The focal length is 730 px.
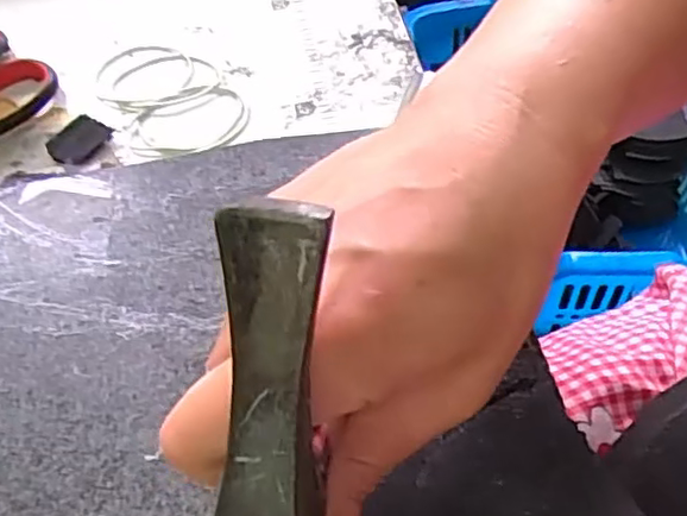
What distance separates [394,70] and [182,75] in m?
0.120

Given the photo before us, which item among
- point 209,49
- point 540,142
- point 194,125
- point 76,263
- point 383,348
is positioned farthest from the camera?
point 209,49

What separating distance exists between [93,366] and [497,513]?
0.513 ft

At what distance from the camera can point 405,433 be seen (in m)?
0.191

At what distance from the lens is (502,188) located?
0.598ft

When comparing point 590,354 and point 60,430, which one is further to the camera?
point 590,354

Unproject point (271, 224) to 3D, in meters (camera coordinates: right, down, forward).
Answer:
(-0.013, -0.006, 0.134)

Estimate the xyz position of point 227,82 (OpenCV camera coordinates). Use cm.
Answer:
(-6.5, -9.8, 41.0)

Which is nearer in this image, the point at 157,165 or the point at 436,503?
the point at 436,503

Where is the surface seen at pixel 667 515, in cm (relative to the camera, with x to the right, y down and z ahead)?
(13.0, 10.3, 29.4)

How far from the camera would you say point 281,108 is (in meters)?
0.395

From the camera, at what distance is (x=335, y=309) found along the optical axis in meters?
0.163

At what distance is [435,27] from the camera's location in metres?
1.045

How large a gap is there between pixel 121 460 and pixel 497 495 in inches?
5.05

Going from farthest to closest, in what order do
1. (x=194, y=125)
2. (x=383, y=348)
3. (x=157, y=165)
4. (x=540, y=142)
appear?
1. (x=194, y=125)
2. (x=157, y=165)
3. (x=540, y=142)
4. (x=383, y=348)

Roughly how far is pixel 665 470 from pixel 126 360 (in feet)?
0.737

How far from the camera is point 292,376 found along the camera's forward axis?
147 millimetres

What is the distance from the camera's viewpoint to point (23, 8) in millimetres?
463

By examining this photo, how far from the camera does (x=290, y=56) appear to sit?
0.424 m

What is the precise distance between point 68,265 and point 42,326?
0.031 metres

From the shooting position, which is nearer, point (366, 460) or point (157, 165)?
point (366, 460)

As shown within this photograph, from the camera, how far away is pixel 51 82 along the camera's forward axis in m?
0.411

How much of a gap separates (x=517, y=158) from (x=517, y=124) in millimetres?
12
